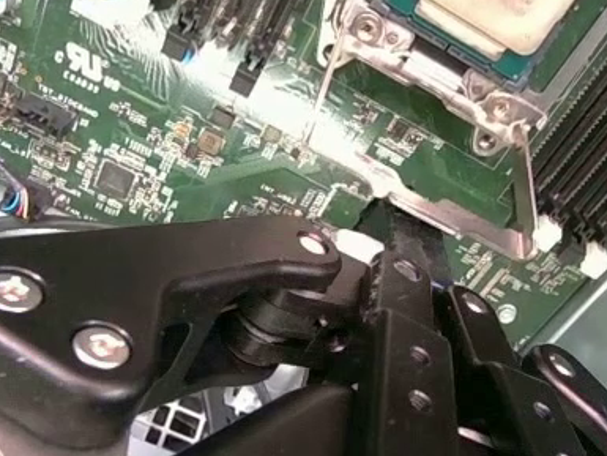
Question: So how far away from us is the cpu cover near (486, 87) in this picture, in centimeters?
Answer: Estimated at 18.5cm.

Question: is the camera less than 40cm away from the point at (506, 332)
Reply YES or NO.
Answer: YES

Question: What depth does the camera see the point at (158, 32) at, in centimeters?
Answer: It's 19.3cm away.

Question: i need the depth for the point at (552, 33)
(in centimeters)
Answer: About 17.5cm from the camera.

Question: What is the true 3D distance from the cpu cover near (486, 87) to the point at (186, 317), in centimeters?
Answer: Roughly 12.8cm in a straight line.

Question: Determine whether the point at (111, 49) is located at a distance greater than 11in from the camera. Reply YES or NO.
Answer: NO

